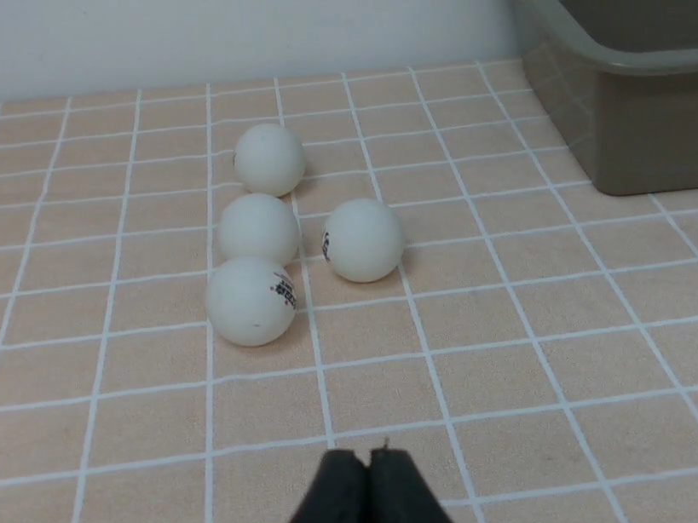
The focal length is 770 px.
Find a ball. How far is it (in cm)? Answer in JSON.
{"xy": [365, 232], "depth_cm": 35.7}
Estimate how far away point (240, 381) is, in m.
0.33
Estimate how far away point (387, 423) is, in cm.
30.7
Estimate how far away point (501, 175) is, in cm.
44.7
